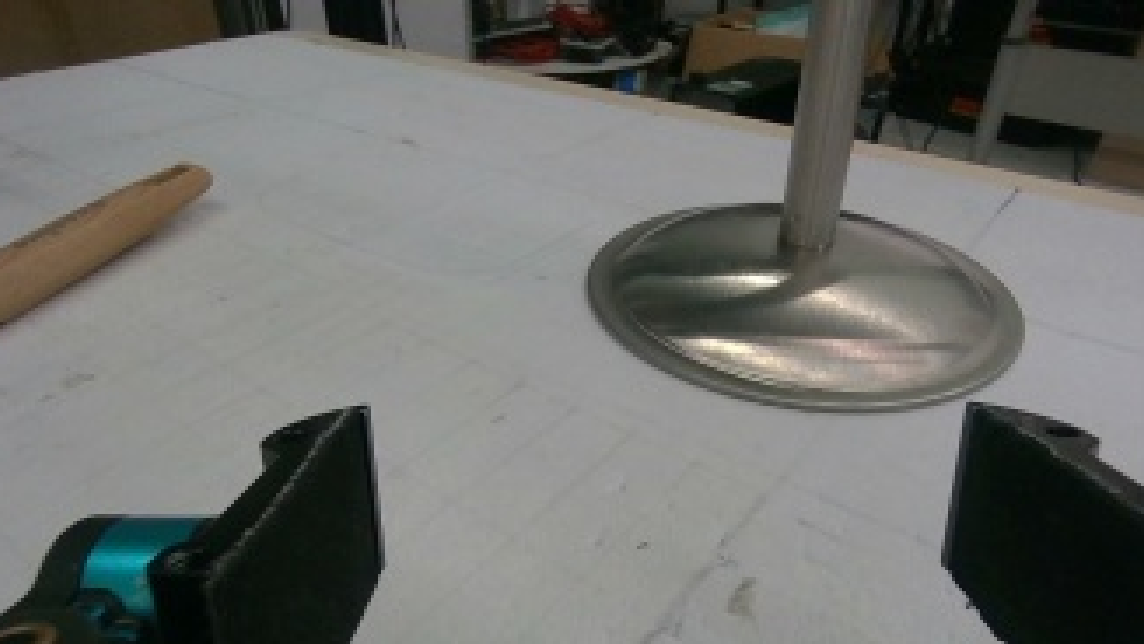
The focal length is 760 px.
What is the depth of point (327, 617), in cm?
8.0
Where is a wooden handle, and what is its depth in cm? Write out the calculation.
Location: (26, 271)
Endpoints: (50, 225), (78, 277)
Apparent size = √((78 - 50)² + (277 - 225)²) = 59 px
Actual size ≈ 2.0 cm
Distance = focal length · actual size / apparent size = 760 · 2.0 / 59 = 25.8 cm
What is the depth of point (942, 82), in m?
2.559
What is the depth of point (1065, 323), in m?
0.253
